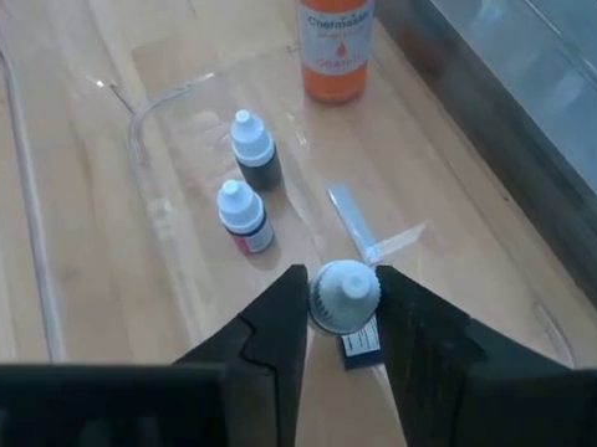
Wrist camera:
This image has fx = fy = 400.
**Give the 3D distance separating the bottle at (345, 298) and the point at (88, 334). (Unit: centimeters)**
Just about 13.5 centimeters.

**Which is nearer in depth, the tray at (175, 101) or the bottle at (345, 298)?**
The closer one is the bottle.

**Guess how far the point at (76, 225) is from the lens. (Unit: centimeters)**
19.6 centimeters, roughly.

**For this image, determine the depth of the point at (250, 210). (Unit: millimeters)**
I'd say 155 millimeters.

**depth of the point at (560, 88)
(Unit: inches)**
7.8 inches or so.

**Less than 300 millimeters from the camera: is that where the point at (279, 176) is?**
yep

